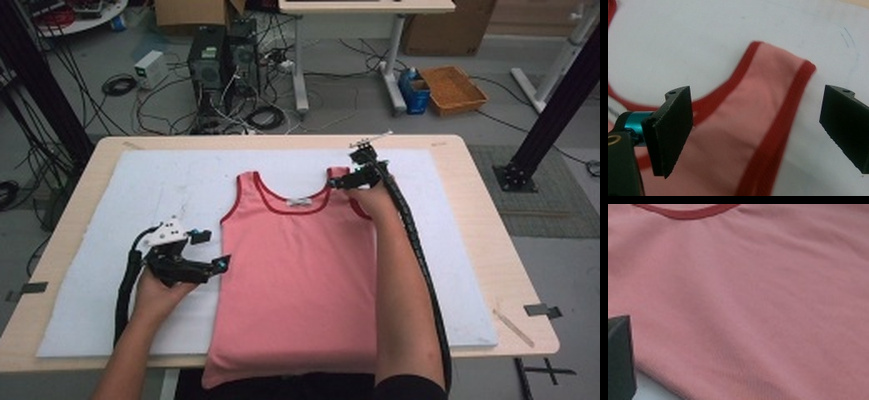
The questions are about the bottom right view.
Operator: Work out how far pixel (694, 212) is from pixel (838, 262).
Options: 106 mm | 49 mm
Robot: 106 mm
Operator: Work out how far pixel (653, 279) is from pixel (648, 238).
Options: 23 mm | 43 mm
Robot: 43 mm
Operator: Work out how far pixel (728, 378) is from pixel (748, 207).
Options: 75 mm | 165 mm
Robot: 165 mm
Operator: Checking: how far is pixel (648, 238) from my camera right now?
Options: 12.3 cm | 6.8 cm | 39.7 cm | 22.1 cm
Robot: 22.1 cm
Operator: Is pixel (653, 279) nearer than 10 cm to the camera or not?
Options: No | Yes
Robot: No
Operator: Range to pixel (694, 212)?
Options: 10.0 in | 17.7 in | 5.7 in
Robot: 10.0 in
